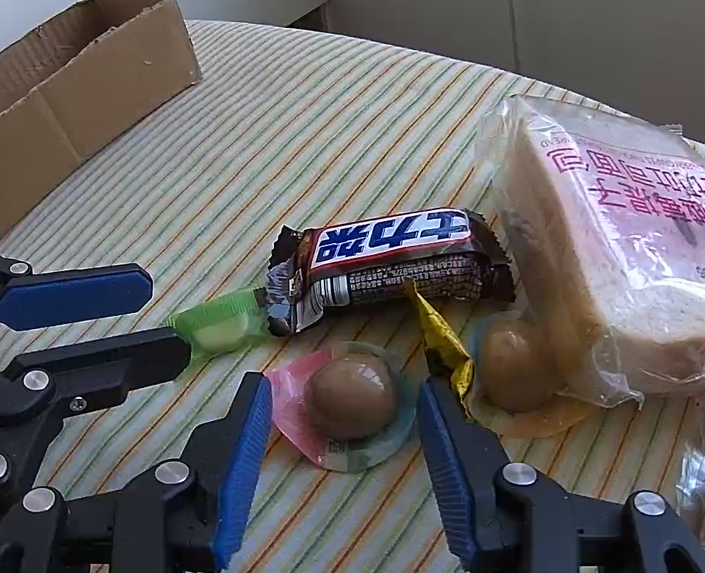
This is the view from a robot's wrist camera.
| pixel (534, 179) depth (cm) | 13.0 |
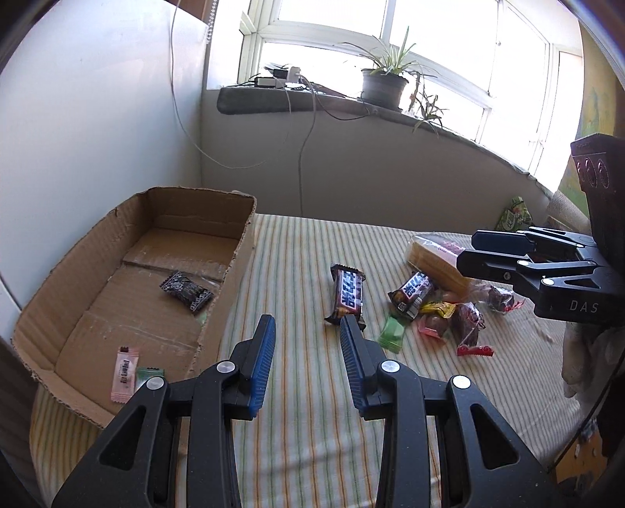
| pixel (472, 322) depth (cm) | 20.4 |
